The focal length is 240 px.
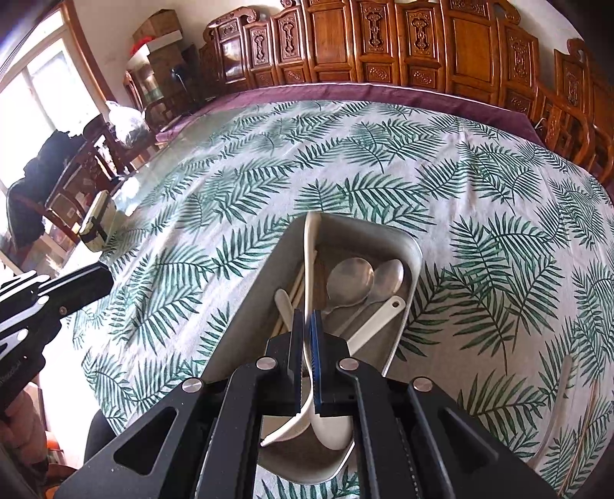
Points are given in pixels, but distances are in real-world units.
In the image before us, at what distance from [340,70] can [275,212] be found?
1.11 metres

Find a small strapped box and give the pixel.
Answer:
(96, 223)

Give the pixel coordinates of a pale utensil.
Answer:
(557, 407)

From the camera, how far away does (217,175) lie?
410 mm

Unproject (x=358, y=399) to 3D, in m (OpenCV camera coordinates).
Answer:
(0.017, 0.044, 0.063)

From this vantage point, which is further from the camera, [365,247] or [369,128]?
[369,128]

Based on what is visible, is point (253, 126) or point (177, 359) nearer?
point (177, 359)

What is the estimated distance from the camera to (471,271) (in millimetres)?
206

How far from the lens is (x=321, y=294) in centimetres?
23.0

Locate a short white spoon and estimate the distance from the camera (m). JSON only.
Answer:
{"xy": [378, 323], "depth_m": 0.183}

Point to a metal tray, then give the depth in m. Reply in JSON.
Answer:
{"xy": [384, 232], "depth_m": 0.196}

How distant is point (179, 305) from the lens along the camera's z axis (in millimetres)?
263

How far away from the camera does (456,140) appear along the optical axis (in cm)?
33.5

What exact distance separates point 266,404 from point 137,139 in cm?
188.0

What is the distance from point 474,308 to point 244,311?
21.6cm

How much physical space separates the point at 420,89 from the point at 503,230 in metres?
0.92

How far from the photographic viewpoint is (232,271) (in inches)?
10.77

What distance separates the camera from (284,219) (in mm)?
301

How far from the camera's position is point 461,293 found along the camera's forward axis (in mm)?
197

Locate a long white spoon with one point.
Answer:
[310, 261]

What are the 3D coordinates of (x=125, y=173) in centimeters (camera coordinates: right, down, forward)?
(-108.0, -51.4, 104.2)

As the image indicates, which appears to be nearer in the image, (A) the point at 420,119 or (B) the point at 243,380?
(B) the point at 243,380
